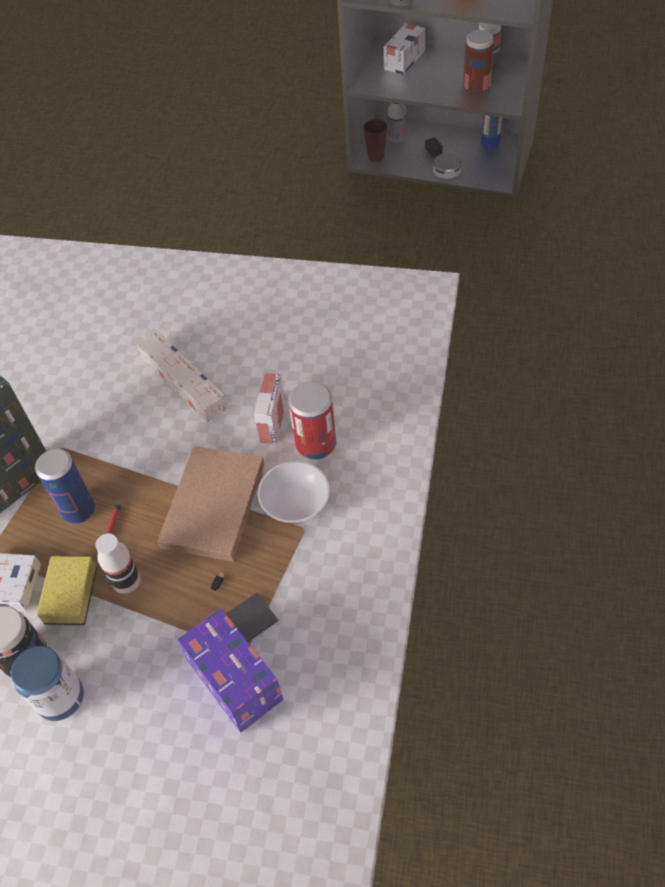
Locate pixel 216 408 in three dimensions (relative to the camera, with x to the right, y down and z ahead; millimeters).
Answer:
(-190, -57, 1531)

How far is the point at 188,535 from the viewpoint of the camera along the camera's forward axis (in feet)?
4.566

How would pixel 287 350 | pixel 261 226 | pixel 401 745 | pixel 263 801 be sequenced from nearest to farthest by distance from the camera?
pixel 263 801 < pixel 287 350 < pixel 401 745 < pixel 261 226

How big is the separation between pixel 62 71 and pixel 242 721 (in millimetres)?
2808

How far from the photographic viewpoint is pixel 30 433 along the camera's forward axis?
1411 millimetres

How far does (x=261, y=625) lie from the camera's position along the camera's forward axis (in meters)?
1.320

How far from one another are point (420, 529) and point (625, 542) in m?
0.894

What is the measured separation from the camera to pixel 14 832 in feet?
3.894

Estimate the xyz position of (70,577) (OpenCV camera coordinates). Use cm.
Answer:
(-37.7, 19.3, 135.2)

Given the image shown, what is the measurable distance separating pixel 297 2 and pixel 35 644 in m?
2.922

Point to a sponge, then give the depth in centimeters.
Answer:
[67,591], 133.9 centimeters

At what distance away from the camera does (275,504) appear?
1.434 meters

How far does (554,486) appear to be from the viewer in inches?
87.07

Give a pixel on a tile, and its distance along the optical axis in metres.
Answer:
(252, 617), 1.329 metres

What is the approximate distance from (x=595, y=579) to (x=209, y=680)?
1.135 meters

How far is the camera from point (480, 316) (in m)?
2.531

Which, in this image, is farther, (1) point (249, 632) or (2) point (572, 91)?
(2) point (572, 91)

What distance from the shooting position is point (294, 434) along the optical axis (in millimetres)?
1454

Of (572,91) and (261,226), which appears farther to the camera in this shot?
(572,91)
